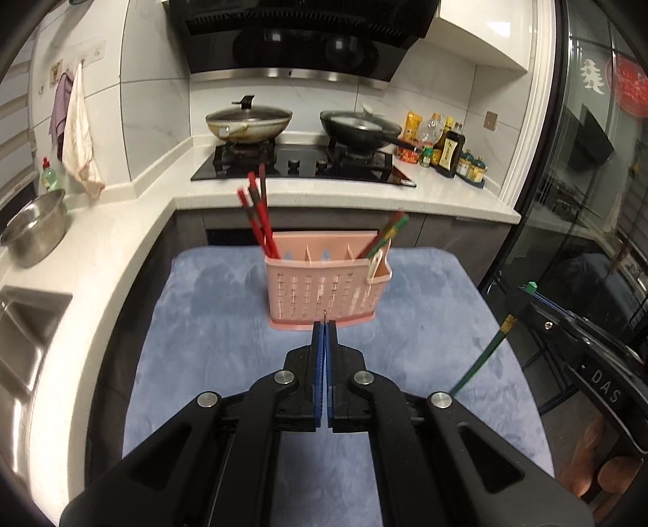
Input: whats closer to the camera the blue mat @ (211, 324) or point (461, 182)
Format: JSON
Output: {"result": "blue mat @ (211, 324)"}
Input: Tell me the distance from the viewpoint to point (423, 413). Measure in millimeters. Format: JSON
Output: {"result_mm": 66}
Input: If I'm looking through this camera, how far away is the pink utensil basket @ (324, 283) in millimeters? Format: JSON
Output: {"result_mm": 343}
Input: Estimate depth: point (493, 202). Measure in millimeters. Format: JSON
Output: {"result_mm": 888}
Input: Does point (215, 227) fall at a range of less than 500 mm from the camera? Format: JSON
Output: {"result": false}
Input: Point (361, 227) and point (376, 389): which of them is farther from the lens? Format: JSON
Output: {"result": "point (361, 227)"}
